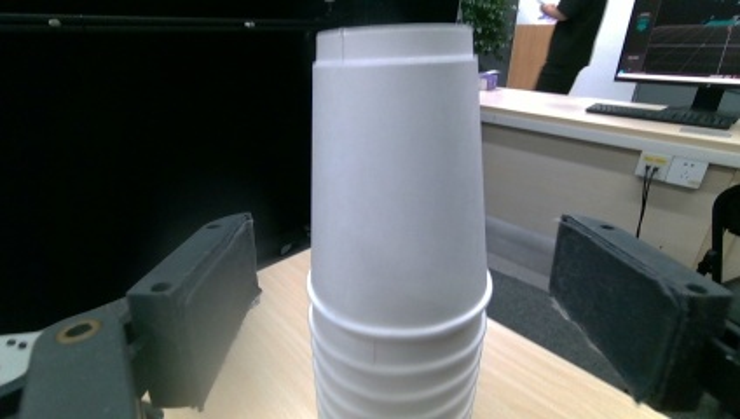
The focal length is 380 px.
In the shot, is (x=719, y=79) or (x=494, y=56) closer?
(x=719, y=79)

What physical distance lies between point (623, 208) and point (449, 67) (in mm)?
1525

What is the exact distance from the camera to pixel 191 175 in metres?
1.282

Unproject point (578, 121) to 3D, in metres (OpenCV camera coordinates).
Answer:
(0.768, -0.326, 1.377)

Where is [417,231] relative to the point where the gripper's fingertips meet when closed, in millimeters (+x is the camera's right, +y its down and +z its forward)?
(9, -1, 26)

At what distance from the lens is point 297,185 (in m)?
1.612

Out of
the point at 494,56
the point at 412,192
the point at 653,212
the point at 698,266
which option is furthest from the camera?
the point at 494,56

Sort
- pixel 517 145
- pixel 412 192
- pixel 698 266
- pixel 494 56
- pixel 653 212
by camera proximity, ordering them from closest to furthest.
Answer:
pixel 412 192 → pixel 698 266 → pixel 653 212 → pixel 517 145 → pixel 494 56

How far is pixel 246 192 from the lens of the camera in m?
1.453

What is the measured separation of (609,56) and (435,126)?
428.3 centimetres

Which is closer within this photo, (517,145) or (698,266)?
(698,266)

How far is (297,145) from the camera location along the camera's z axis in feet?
5.088

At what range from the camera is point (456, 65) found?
0.132m

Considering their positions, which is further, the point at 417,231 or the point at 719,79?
the point at 719,79

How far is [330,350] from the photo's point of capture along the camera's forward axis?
163 millimetres

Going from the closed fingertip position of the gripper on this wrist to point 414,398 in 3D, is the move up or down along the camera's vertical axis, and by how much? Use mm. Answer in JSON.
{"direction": "down", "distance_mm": 71}

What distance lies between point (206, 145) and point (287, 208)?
17.29 inches

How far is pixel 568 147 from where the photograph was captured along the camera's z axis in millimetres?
1442

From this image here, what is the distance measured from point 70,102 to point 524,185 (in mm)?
1594

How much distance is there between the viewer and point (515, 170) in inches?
64.02

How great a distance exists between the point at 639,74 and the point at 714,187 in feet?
1.962

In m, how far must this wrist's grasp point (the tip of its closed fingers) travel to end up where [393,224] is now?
0.025

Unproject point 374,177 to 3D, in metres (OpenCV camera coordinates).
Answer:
(0.002, -0.012, 0.135)

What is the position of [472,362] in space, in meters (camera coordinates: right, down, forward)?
(0.047, 0.068, 0.170)

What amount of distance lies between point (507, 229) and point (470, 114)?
1722 mm

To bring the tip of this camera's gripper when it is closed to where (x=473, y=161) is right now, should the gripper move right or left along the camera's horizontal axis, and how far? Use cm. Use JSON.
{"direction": "right", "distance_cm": 3.2}

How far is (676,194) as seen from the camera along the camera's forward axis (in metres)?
1.236
